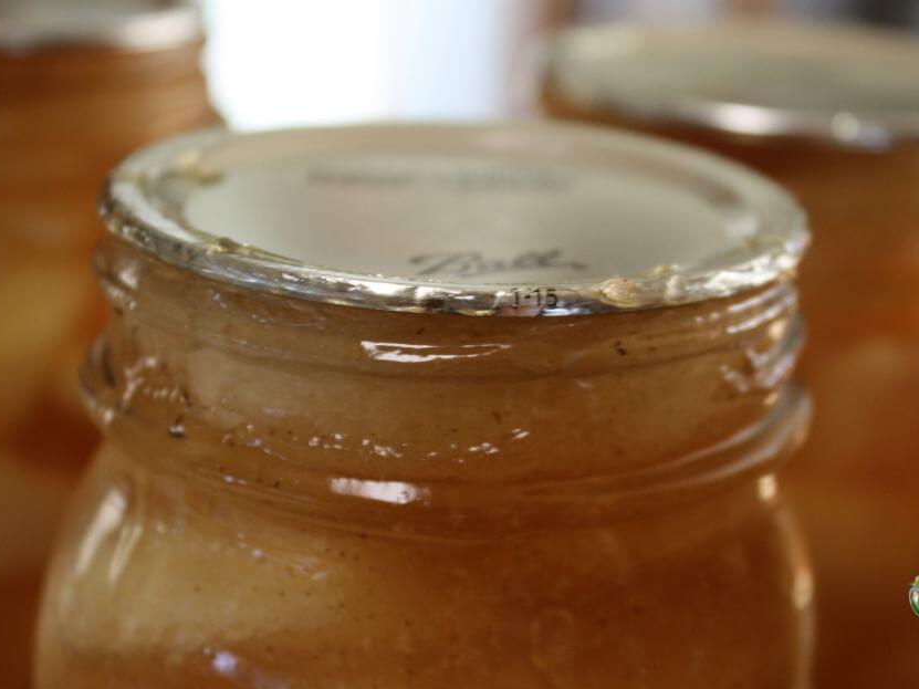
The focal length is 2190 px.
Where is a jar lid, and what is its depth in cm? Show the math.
Location: (458, 218)
Edge pixels: (102, 202), (803, 233)
Span in pixels = √((803 − 102)² + (233 − 202)²) = 702 px
Actual span ≈ 8.6 cm
Distance = focal length × actual span / span in pixels = 2190 × 8.6 / 702 = 26.8 cm
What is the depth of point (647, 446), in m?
0.242
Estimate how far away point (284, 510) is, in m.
0.241
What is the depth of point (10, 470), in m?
0.310
